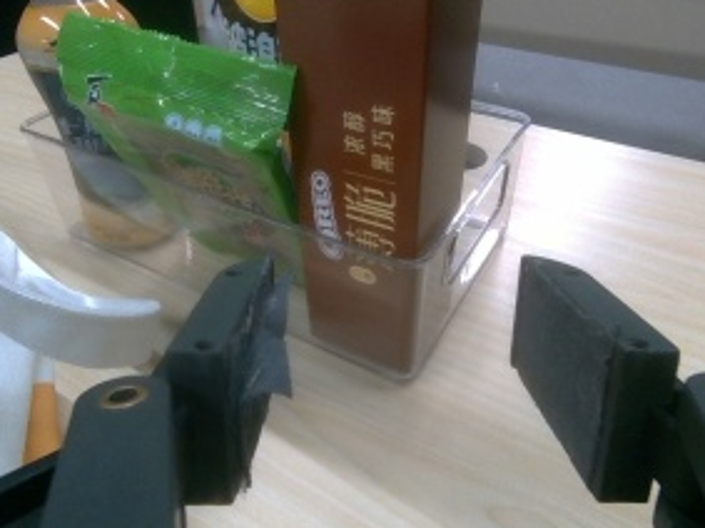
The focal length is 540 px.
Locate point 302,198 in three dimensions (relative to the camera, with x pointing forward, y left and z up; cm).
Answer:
(21.9, 2.0, 2.7)

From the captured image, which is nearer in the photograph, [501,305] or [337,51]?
[337,51]

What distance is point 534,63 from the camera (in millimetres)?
2241

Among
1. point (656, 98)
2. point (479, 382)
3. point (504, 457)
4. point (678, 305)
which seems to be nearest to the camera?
point (504, 457)

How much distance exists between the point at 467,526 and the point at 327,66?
17.8cm

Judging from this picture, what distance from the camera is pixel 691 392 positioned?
67 mm

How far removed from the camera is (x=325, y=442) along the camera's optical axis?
0.779 ft

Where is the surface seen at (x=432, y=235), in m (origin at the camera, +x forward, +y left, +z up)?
(0.220, -0.032, 0.012)

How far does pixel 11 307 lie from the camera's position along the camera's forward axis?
0.574 ft

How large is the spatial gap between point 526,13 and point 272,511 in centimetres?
150.9

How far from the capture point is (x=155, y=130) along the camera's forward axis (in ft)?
0.727

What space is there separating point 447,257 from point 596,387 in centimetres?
16.5

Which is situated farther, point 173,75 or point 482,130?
point 482,130

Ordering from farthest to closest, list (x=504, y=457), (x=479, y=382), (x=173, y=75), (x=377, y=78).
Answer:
(x=479, y=382) → (x=504, y=457) → (x=173, y=75) → (x=377, y=78)

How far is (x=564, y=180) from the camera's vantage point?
40.0cm

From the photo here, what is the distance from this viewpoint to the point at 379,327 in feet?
0.798

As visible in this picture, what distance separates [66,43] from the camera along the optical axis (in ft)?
0.749

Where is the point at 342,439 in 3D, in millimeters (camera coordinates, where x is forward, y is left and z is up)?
(239, 4, -78)

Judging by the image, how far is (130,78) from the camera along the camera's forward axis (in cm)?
21.9

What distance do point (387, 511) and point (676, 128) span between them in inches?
80.59

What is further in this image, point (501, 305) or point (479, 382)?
point (501, 305)

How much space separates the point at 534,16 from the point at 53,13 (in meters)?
1.417

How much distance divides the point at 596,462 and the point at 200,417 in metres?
0.056
